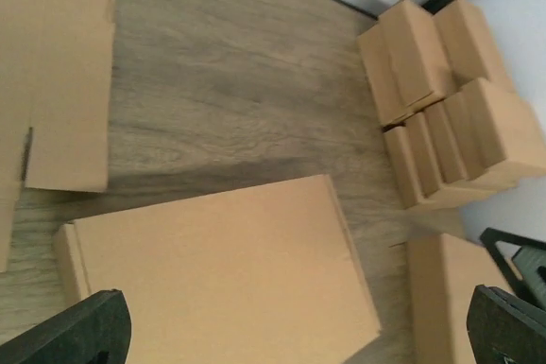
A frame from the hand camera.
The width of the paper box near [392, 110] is 4.5 cm.
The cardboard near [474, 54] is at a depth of 62.2 cm.
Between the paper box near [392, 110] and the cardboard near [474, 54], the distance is 16.9 cm.
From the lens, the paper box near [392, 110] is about 62.6 cm away.
